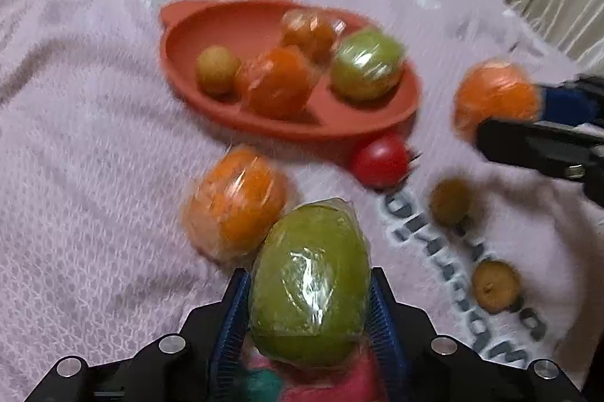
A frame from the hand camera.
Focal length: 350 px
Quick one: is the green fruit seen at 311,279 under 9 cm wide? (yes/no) yes
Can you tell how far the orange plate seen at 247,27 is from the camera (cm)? about 21.2 cm
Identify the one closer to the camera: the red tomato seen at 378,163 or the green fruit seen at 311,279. the green fruit
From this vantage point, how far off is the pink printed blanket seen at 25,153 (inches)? about 4.9 in
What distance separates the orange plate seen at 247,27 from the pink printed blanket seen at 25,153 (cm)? about 15.7 cm
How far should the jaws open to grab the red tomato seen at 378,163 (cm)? about 3.1 cm
